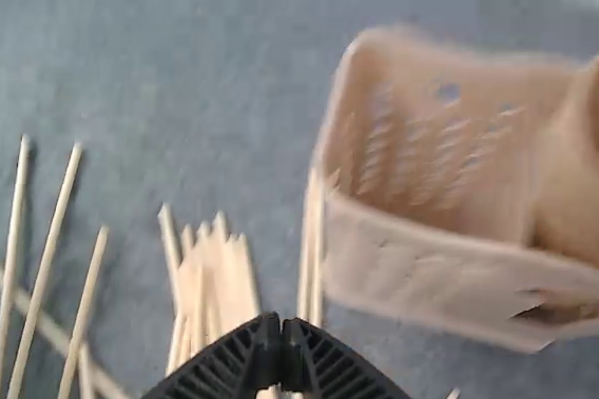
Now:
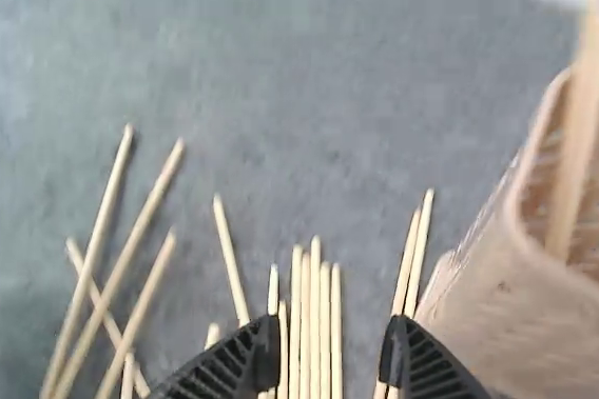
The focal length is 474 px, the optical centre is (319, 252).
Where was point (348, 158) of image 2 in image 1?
[243, 133]
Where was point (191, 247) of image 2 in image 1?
[107, 242]
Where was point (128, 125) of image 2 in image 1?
[24, 136]
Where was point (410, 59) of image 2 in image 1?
[289, 28]
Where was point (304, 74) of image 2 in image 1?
[189, 57]
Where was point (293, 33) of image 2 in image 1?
[172, 17]
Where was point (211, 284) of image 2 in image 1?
[132, 273]
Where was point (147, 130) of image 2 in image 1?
[43, 137]
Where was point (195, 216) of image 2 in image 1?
[106, 212]
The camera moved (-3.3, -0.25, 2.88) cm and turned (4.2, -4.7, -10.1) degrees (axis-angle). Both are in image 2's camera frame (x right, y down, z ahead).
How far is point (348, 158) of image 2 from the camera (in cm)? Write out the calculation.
Match in image 1: (243, 133)
Lens distortion: small
Corrected for the turn = (243, 133) rotated by (-4.2, 4.7, 10.1) degrees = (302, 162)
Disparity in x = 302 - 348 = -46 px
Pixels from centre = 302 - 319 = -17 px
Depth = (focal length × move right - pixels from centre × move ahead) / disparity = (474 × (-3.3) - (-17) × 2.88) / (-46) = (-1564.2 - (-48.96)) / (-46) = -1515.24 / (-46) = 32.9 cm
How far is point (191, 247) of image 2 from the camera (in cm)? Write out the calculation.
Match in image 1: (107, 242)
Lens distortion: small
Corrected for the turn = (107, 242) rotated by (-4.2, 4.7, 10.1) degrees = (154, 244)
Disparity in x = 154 - 191 = -37 px
Pixels from centre = 154 - 319 = -165 px
Depth = (focal length × move right - pixels from centre × move ahead) / disparity = (474 × (-3.3) - (-165) × 2.88) / (-37) = (-1564.2 - (-475.2)) / (-37) = -1089 / (-37) = 29.4 cm
